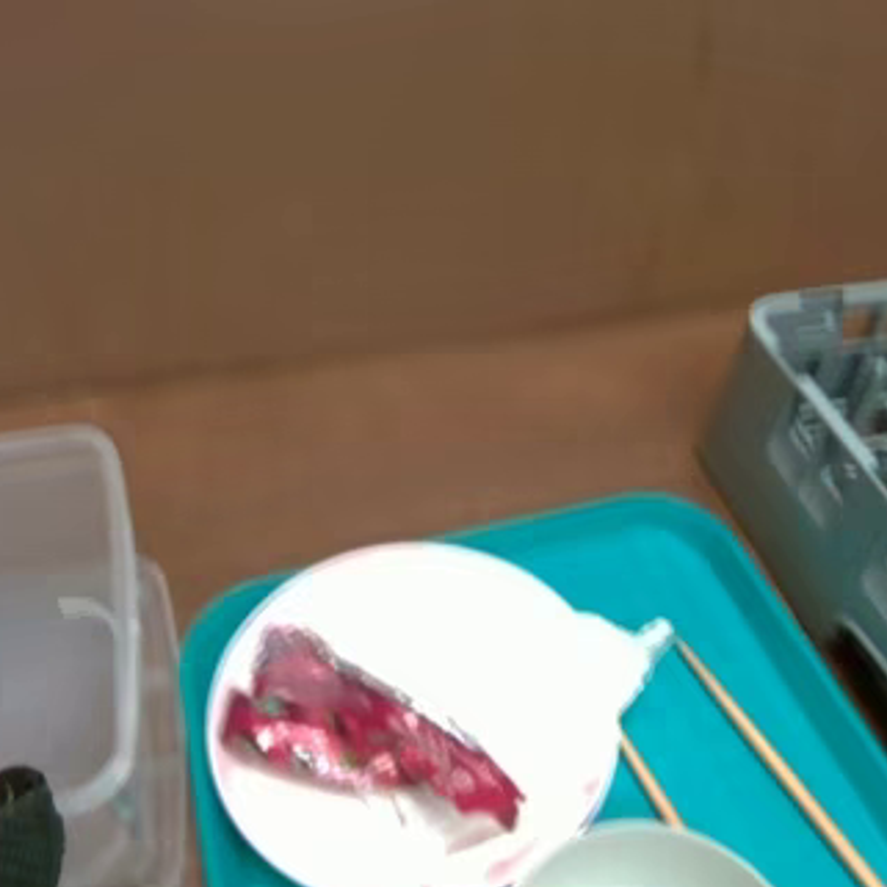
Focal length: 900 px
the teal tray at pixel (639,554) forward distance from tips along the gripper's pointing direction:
37 centimeters.
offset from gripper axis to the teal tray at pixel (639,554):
8 centimeters right; 18 centimeters down.
